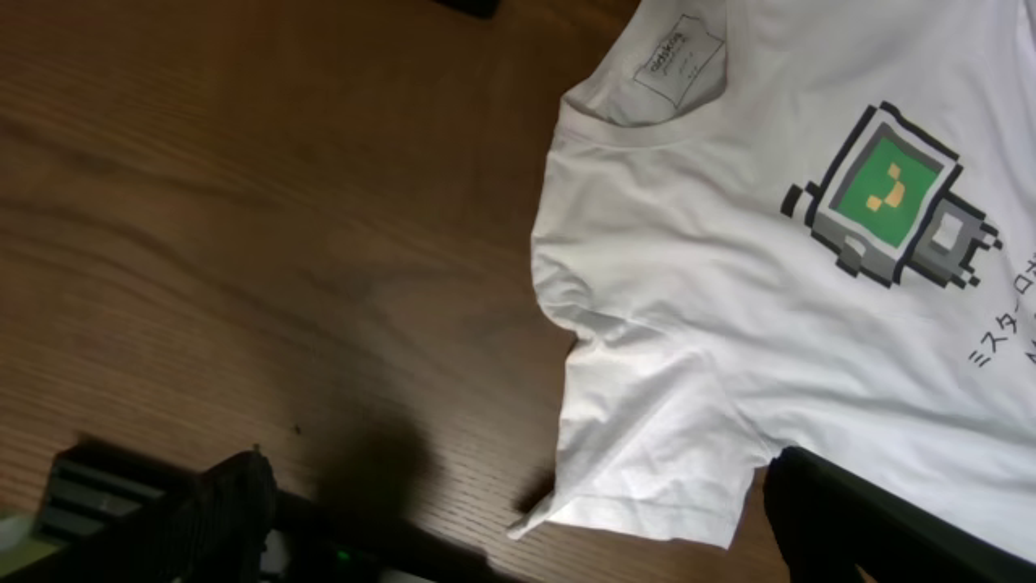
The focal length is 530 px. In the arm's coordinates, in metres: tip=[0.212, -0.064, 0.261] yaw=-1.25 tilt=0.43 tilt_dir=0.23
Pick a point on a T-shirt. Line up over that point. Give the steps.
T-shirt: pixel (785, 237)
Where the gripper would land: (503, 329)
Offset right in the picture: about 0.190 m
Offset up in the picture: about 0.063 m
Picture right, in the arm's axes = (cos(yaw), sin(yaw)) = (cos(-1.25), sin(-1.25)) = (0.315, -0.949)
Picture up, in the arm's axes = (-sin(yaw), cos(yaw)) = (0.949, 0.315)
Move = offset right * picture right + offset up * picture up = 0.190 * (0.315, -0.949) + 0.063 * (0.949, 0.315) = (0.120, -0.160) m
New position = tip + move = (0.212, -0.064) + (0.120, -0.160) = (0.332, -0.224) m
Length of the move = sqrt(0.120^2 + (-0.160)^2) = 0.200 m
Lined up to begin with (within 0.02 m)? 0.200 >= 0.02, so no
